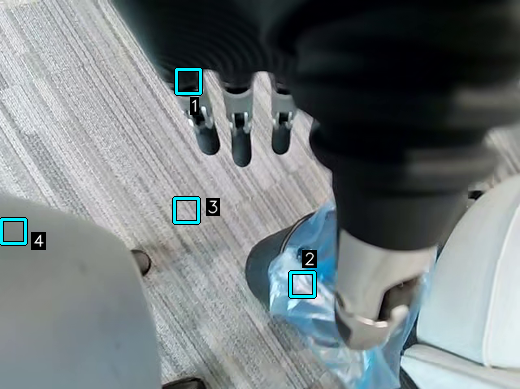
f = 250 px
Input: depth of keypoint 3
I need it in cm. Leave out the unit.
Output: 54.9
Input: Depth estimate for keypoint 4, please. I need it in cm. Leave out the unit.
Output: 11.5
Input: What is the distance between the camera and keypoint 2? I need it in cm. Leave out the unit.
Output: 28.4
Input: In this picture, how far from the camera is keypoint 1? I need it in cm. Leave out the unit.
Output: 10.5
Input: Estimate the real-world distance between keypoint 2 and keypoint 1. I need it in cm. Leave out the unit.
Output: 24.5
